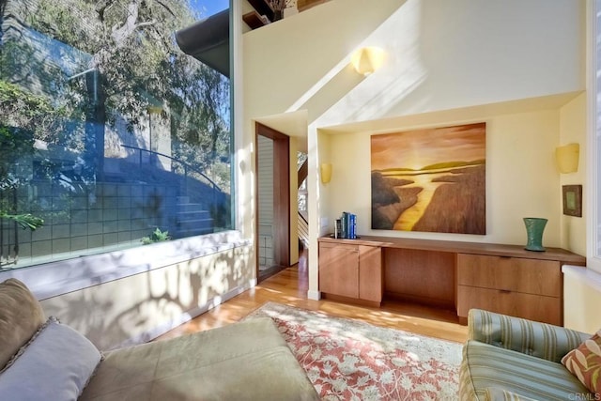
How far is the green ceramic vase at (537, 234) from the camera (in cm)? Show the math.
Edge pixels: (535, 217), (535, 251)
Actual span ≈ 31.5 cm
Apparent span = 251 - 217 = 34 px
Focal length ≈ 250 px
Depth = focal length * actual span / apparent span = 250 * 31.5 / 34 = 231.6 cm
